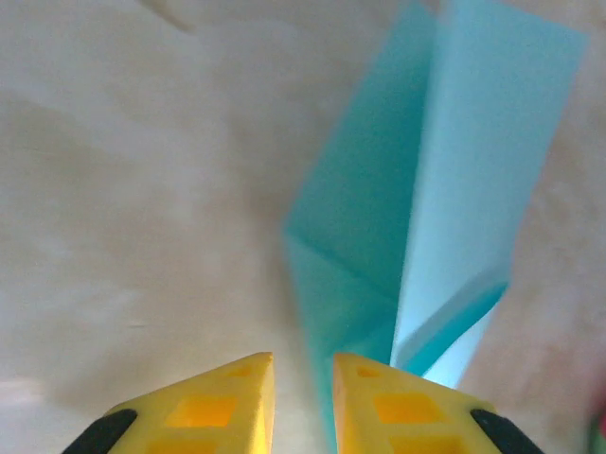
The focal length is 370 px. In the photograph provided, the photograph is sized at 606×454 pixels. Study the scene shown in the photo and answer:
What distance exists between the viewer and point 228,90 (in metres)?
0.108

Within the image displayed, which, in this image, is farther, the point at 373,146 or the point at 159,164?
the point at 373,146

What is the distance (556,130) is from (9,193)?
0.213m

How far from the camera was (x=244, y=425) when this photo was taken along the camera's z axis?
6.0cm

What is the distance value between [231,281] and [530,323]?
15.2cm

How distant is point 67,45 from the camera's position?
3.56 inches

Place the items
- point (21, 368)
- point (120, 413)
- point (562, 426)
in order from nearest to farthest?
point (120, 413), point (21, 368), point (562, 426)

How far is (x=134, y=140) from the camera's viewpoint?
0.099 metres

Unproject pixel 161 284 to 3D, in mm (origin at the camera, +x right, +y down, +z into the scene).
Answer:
(-40, 15, 105)

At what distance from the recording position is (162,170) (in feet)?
0.336

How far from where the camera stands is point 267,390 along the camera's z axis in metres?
0.079

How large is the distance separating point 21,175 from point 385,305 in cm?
11.9

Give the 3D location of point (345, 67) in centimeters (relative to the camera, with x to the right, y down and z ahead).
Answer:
(1.4, -5.5, 12.4)

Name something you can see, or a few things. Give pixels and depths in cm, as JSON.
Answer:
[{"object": "part-folded paper plane", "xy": [445, 189], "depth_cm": 14.8}]

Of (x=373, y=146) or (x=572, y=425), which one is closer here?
(x=373, y=146)

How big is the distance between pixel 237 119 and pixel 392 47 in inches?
2.52

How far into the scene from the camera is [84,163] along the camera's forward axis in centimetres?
9.4

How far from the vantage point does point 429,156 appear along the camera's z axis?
0.469 feet
